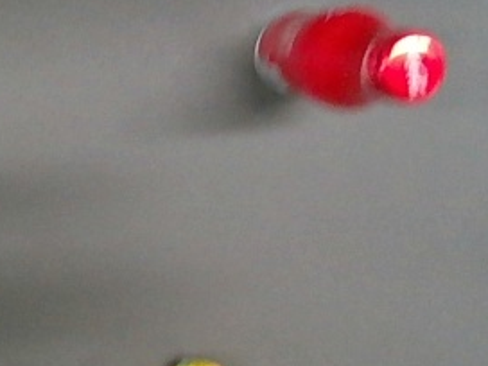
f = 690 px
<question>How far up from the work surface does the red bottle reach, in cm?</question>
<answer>18.7 cm</answer>
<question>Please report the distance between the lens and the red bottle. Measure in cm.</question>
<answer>30.2 cm</answer>
